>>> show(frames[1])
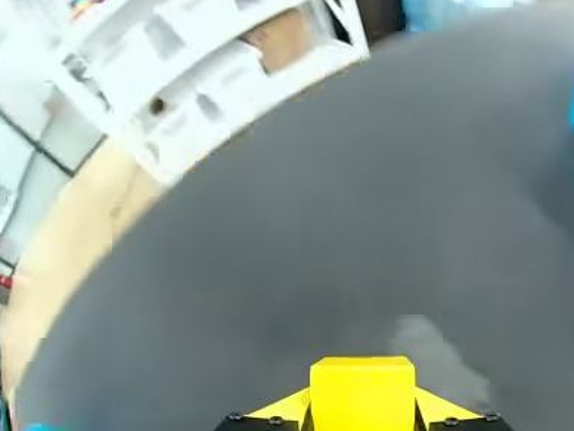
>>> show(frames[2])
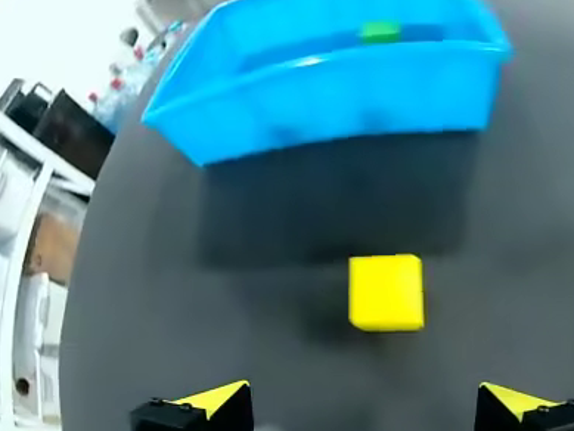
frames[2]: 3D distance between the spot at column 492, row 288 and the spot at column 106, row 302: 29.4 cm
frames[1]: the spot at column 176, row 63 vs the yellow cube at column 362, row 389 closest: the yellow cube at column 362, row 389
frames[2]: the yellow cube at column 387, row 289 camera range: 12.5 cm
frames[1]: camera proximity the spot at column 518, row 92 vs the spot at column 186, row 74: the spot at column 518, row 92
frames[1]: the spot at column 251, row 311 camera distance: 18.1 cm
